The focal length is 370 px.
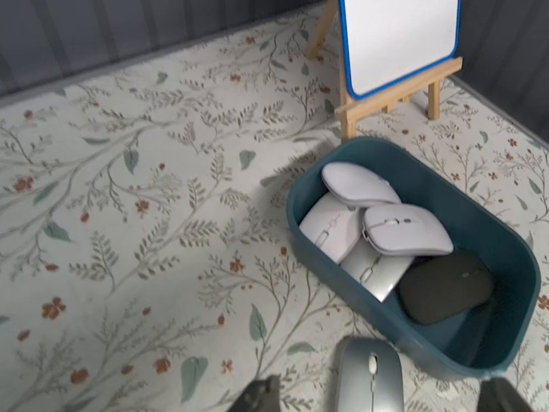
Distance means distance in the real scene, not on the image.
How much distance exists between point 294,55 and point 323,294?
1.223 ft

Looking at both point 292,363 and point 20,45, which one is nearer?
point 292,363

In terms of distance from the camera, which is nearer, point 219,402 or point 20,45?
point 219,402

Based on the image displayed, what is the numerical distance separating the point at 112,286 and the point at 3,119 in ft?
0.757

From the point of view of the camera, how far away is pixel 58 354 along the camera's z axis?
13.55 inches

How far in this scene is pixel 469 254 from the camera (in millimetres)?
376

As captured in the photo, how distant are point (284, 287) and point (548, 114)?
0.534 m

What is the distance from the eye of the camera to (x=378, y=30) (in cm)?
38.6

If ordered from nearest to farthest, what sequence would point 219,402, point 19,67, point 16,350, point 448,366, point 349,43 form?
point 448,366, point 219,402, point 16,350, point 349,43, point 19,67

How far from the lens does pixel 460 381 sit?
0.322 m

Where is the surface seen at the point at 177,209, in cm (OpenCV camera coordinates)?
(-9.2, 0.2, 42.1)

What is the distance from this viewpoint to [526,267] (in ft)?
1.064

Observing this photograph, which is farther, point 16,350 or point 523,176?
point 523,176

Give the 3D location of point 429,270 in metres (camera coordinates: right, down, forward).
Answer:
(0.162, 0.064, 0.363)

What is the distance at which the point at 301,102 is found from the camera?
526 mm

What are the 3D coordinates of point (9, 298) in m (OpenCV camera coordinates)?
(-0.204, 0.068, 0.370)

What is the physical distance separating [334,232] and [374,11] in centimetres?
22.6

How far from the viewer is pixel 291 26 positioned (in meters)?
0.634

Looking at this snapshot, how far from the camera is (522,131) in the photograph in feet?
1.758

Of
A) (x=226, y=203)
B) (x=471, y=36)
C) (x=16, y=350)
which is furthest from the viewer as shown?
(x=471, y=36)

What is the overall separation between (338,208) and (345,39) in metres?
0.165

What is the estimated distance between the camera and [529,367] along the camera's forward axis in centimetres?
32.6

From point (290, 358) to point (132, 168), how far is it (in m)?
0.254
